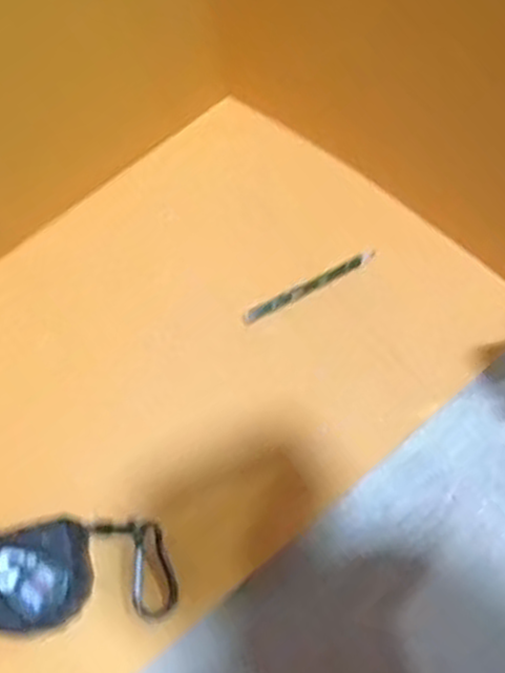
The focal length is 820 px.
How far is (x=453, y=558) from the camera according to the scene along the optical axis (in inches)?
21.92

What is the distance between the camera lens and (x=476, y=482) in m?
0.568

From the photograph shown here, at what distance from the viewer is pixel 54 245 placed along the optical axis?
59.3cm

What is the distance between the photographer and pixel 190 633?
0.554m

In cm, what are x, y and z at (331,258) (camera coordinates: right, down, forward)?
(5.8, -5.7, 59.9)

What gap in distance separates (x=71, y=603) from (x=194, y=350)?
0.181 meters

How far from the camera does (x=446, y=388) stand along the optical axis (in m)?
0.568

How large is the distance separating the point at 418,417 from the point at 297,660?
17.8cm

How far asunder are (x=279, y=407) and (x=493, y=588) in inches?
7.35

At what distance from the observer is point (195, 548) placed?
1.856ft

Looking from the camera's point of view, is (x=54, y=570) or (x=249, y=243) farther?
(x=249, y=243)

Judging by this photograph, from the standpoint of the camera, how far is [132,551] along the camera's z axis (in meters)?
0.548

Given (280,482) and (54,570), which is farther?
(280,482)

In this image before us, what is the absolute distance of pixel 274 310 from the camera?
0.592m

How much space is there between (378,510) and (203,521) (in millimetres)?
120

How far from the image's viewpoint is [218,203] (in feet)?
1.983

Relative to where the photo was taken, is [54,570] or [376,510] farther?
[376,510]

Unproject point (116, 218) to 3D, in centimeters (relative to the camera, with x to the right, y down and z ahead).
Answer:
(-9.8, -8.5, 59.6)

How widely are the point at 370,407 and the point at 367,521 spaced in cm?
7.7

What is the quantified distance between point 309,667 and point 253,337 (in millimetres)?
221

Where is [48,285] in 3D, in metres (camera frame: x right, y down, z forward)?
(-0.144, -0.037, 0.593)
